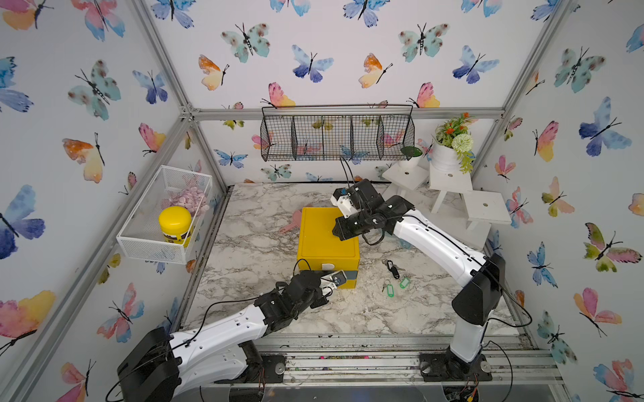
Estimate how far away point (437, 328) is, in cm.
83.3
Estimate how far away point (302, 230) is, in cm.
80.2
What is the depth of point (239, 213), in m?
1.133
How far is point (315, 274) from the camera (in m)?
0.642
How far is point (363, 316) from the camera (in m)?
0.853
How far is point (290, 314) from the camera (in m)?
0.605
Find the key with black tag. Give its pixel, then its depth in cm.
(394, 270), 96.0 cm
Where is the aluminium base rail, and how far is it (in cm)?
(311, 360), 77.8 cm
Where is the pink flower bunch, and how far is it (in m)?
(193, 199), 0.704 m
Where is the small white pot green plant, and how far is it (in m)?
(411, 154), 1.036 m
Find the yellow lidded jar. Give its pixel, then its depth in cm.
(175, 222), 64.2 cm
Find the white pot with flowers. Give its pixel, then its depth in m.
(452, 150), 0.866 m
